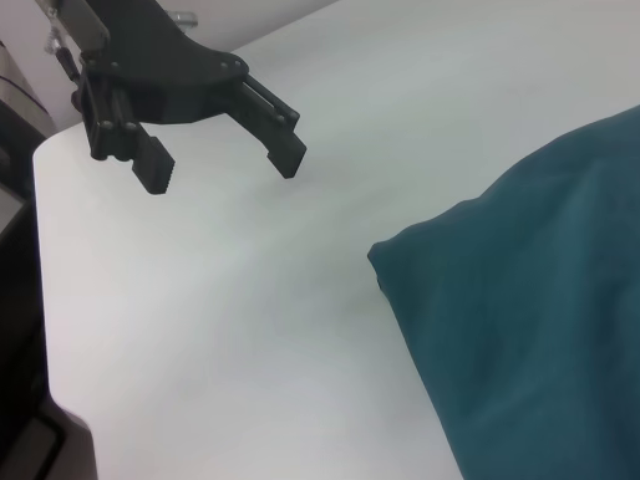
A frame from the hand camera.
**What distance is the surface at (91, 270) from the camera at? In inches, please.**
22.9 inches.

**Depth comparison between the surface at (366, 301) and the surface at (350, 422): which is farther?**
The surface at (366, 301).

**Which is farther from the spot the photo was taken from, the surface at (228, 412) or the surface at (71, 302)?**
The surface at (71, 302).

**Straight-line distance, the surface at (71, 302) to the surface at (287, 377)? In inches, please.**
8.4 inches.

